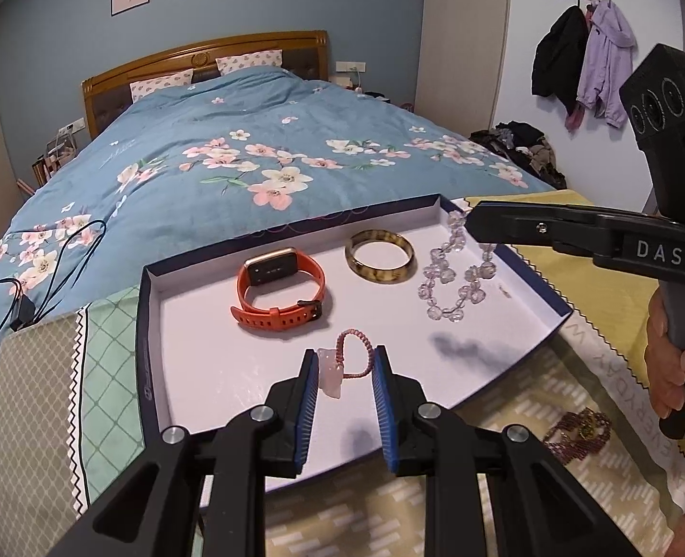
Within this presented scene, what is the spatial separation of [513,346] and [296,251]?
0.607 ft

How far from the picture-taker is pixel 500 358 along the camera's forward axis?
0.615ft

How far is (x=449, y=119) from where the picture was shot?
1.99m

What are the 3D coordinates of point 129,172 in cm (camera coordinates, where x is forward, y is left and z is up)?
(57.6, 54.7, 27.3)

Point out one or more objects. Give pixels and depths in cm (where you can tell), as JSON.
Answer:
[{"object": "shallow white-lined box lid", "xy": [146, 337], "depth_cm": 16.6}, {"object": "orange smartwatch", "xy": [279, 292], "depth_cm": 22.7}, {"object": "mottled bangle", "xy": [380, 256]}, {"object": "pink cord bracelet", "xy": [346, 359]}]

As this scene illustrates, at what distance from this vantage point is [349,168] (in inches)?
23.29

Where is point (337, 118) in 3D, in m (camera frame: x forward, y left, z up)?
(0.980, 0.020, 0.590)

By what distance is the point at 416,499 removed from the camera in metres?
0.12

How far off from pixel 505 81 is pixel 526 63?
22.3cm

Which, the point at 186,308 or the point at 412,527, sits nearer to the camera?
the point at 412,527

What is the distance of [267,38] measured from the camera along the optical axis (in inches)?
58.37

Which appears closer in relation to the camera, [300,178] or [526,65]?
[300,178]

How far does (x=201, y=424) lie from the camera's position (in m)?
0.15

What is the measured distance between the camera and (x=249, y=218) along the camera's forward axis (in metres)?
0.41

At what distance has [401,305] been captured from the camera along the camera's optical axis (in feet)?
0.73

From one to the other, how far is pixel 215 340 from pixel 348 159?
1.881 ft

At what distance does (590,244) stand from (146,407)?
0.22 meters

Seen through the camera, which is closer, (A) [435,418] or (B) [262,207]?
(A) [435,418]
